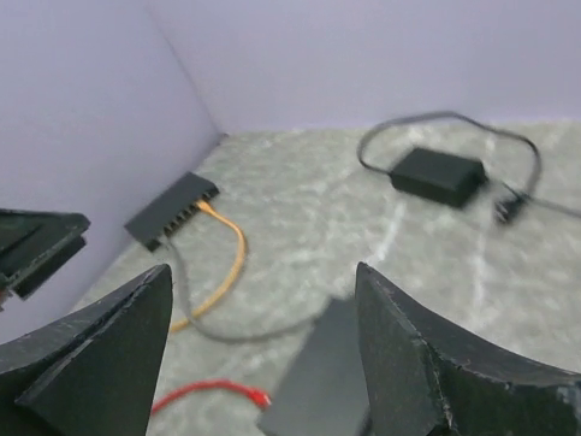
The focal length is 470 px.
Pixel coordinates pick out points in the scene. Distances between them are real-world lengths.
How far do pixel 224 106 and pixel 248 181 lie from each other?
0.742ft

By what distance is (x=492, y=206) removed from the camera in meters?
0.559

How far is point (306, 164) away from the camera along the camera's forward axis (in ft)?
2.575

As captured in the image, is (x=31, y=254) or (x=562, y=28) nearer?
(x=31, y=254)

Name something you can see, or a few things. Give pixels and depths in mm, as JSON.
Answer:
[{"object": "switch", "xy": [331, 386], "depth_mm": 446}]

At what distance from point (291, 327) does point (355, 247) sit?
0.131 meters

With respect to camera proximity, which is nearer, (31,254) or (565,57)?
(31,254)

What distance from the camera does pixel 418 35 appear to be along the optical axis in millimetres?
637

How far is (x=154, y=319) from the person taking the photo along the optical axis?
0.127 metres

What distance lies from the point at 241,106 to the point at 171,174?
7.64 inches

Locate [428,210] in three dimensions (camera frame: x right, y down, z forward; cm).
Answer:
(17.3, -1.0, 59.7)

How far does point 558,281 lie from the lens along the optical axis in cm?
45.9

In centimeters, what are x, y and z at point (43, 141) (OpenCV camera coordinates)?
(-39.8, -12.3, 74.9)

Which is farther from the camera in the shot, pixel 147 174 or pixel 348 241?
pixel 147 174

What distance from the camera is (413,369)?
0.083 metres

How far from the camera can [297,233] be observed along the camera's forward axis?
668 mm

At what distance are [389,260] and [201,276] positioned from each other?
0.277m

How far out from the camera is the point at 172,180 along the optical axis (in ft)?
3.115
